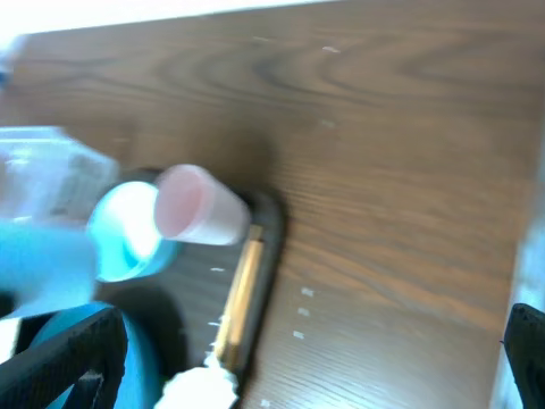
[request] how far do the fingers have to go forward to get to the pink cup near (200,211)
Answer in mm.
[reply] 254
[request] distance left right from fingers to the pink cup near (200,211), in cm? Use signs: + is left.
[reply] 11.9
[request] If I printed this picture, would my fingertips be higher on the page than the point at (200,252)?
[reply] no
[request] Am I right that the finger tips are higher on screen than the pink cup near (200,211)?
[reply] no
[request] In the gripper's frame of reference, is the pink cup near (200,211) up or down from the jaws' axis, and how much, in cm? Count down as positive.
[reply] 8.8
